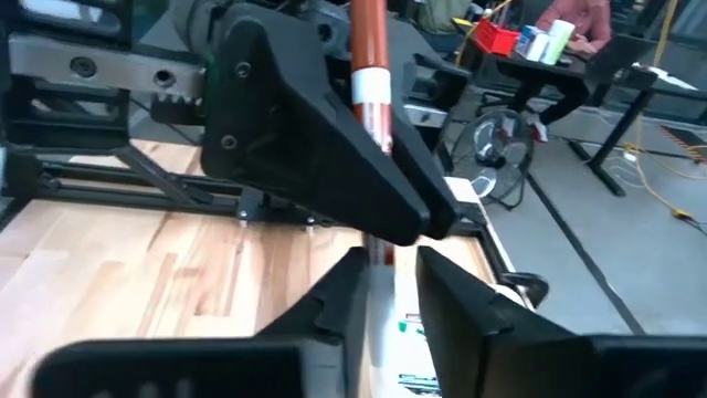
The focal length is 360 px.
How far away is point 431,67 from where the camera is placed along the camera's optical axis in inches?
7.20

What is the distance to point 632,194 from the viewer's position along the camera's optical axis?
8.622ft

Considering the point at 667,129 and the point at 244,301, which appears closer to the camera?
the point at 244,301

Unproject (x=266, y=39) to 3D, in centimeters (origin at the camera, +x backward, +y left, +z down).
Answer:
(-10.1, 2.6, -4.5)

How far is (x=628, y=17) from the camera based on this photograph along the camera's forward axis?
104.26 inches

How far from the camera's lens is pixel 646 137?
358.2 centimetres

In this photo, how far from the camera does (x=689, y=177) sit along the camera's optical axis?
10.012 feet

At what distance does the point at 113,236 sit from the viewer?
1.644ft

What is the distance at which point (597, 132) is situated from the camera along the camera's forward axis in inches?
128.13

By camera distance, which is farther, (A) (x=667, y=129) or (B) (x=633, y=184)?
(A) (x=667, y=129)

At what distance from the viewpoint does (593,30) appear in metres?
2.371

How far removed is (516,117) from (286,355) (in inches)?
79.66

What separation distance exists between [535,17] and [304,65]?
280.7cm

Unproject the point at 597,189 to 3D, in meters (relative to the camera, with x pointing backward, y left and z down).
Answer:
(-2.579, -1.723, -0.075)

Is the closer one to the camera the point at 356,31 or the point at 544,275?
the point at 356,31

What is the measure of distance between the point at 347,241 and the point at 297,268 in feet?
0.321

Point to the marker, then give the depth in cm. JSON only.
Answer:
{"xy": [370, 45], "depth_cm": 10.7}

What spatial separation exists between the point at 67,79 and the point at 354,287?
105mm
